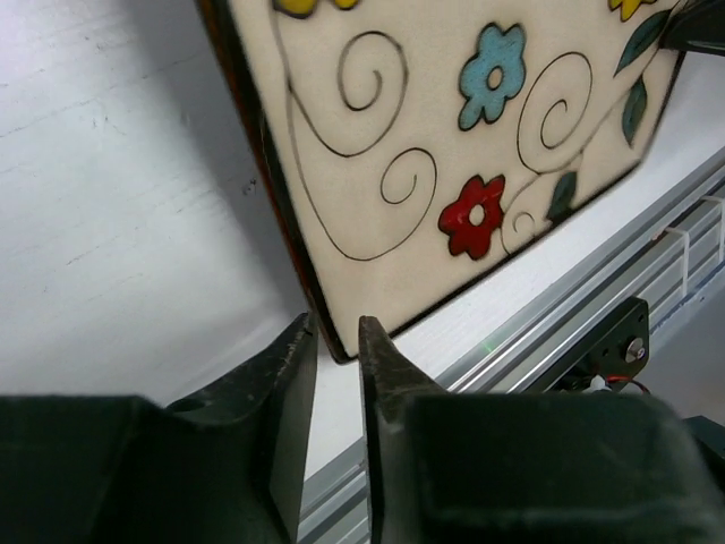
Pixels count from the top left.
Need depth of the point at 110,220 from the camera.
13.3 centimetres
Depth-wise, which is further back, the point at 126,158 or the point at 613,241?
the point at 613,241
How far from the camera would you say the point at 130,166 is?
13.1 centimetres
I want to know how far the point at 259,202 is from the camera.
15.4 centimetres
